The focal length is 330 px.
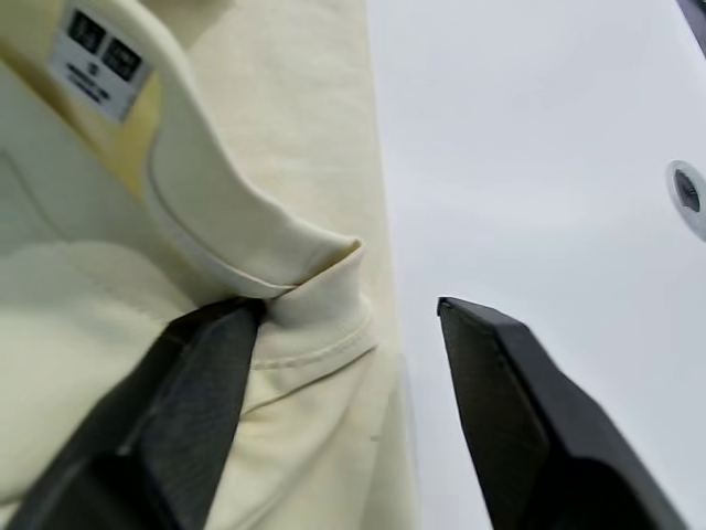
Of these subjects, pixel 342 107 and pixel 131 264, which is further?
pixel 342 107

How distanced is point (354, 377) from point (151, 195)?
70mm

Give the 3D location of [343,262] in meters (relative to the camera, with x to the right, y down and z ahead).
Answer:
(-0.003, -0.006, 0.091)

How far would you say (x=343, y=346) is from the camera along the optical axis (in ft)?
0.318

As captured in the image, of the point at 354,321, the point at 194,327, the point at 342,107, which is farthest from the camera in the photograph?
the point at 342,107

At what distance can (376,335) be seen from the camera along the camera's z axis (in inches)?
4.06

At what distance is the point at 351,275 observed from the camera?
0.094m

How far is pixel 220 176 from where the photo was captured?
69 millimetres

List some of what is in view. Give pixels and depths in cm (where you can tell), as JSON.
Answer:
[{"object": "ribbed collar", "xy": [275, 276], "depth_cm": 8.8}, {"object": "neck label", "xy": [98, 65]}]

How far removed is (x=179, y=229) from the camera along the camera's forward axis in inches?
2.99

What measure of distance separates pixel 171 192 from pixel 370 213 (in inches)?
2.69

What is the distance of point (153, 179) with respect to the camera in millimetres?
69

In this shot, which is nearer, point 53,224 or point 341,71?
point 53,224

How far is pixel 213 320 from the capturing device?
0.068m

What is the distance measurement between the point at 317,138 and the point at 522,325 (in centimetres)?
9.6

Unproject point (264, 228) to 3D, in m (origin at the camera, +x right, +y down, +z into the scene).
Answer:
(-0.021, -0.013, 0.078)

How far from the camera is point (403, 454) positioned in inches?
3.77
